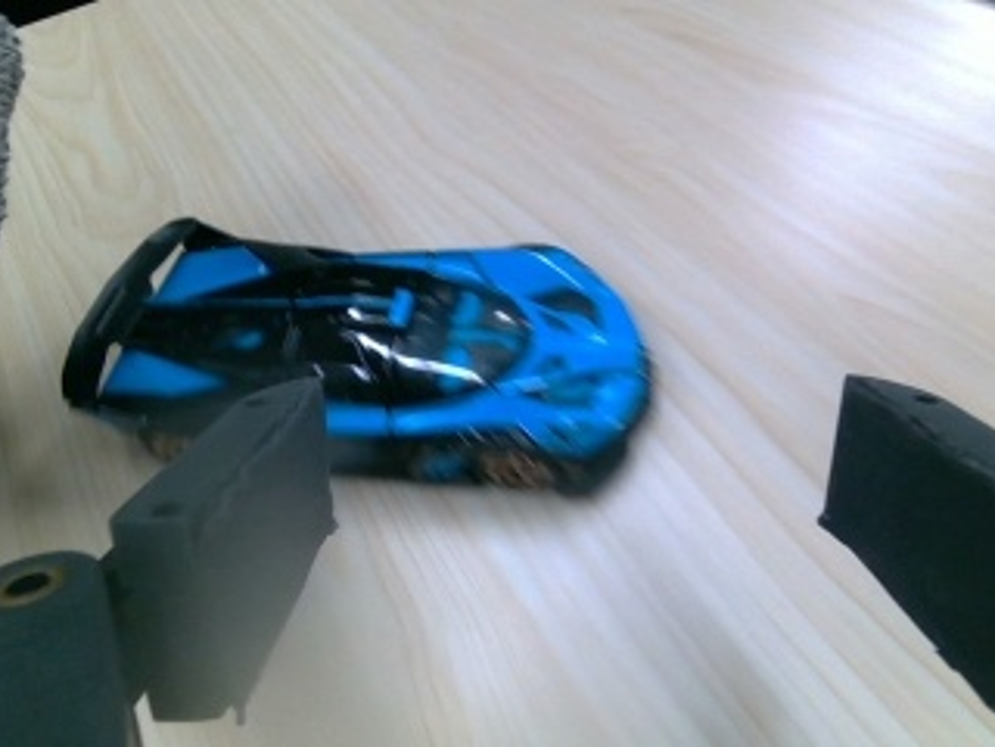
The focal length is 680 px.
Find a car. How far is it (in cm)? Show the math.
Location: (471, 347)
Endpoints: (79, 328), (652, 378)
Apparent size = sqrt((652 - 79)**2 + (378 - 328)**2) = 575 px
Actual size ~ 15.3 cm
Depth = focal length * actual size / apparent size = 680 * 15.3 / 575 = 18.1 cm
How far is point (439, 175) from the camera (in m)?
0.258
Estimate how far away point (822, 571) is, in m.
0.154
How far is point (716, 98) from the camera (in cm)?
26.8
